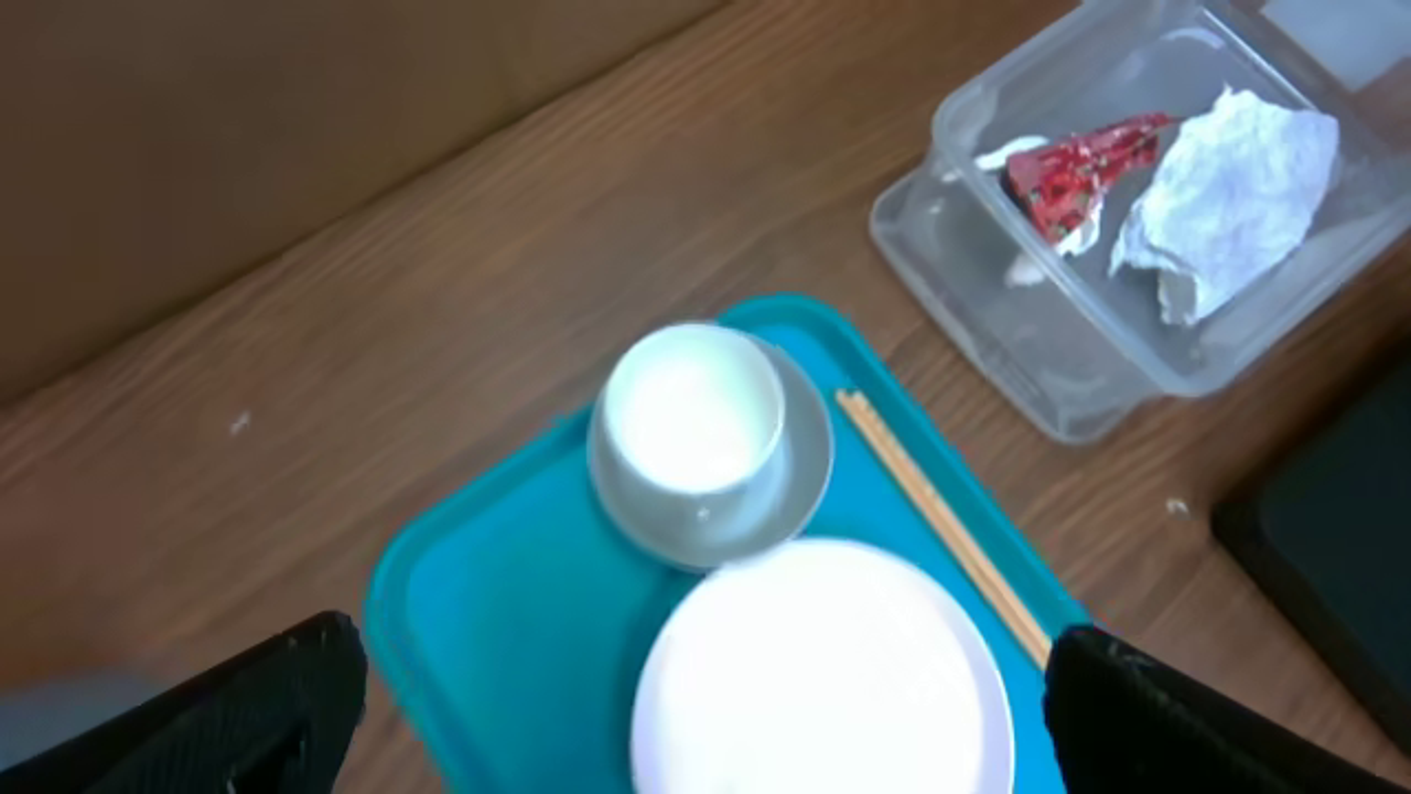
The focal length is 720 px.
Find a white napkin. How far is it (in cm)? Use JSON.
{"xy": [1218, 221], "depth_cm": 43.4}
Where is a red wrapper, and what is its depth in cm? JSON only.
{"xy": [1065, 175], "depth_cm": 40.7}
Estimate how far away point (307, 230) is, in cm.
42.0
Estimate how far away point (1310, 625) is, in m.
0.377
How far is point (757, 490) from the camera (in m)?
0.374
